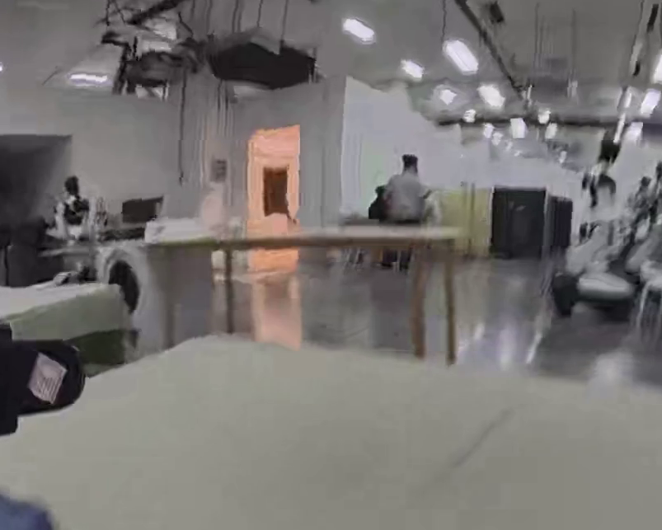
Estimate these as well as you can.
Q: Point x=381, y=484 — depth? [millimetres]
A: Depth: 600 mm.
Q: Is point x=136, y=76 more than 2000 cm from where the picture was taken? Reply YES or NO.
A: NO
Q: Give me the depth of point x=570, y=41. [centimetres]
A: Roughly 743.6 cm from the viewpoint.
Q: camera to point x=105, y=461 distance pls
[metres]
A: 0.718 m.
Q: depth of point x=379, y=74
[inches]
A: I'd say 339.5 in.
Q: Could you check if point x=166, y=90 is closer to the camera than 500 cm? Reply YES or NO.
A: NO
